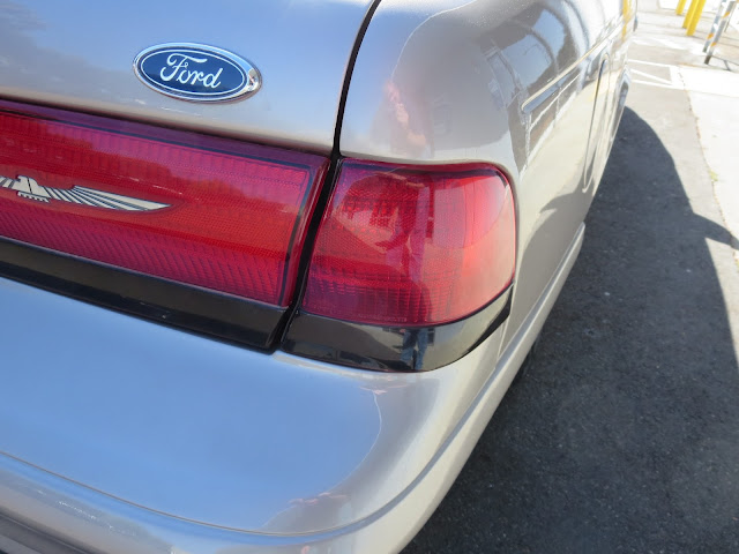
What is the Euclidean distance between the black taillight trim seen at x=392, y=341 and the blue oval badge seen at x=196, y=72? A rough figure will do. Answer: Approximately 31 centimetres
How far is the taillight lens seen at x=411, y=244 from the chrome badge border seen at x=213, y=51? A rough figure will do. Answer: Approximately 25 centimetres
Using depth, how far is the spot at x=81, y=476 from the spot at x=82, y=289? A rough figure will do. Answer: Approximately 20 centimetres
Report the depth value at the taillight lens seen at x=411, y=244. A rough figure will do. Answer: Approximately 97 centimetres
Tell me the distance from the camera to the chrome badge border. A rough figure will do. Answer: Approximately 93 centimetres
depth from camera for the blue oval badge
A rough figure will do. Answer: Approximately 93 centimetres
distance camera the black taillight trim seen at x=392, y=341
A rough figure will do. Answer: Approximately 99 centimetres
